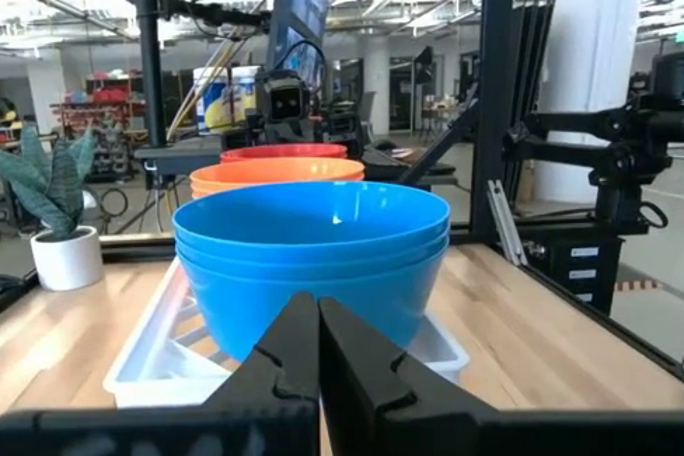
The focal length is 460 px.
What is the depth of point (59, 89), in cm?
519.2
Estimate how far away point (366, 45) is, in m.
4.879
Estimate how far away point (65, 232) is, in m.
0.701
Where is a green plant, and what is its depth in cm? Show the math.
Position in the image: (44, 174)
Edges: (18, 197), (94, 139)
Span in pixels = √((94 − 18)² + (197 − 139)²) = 96 px
True span ≈ 13.9 cm
Distance from the camera = focal length × true span ÷ span in pixels = 460 × 13.9 ÷ 96 = 66.6 cm
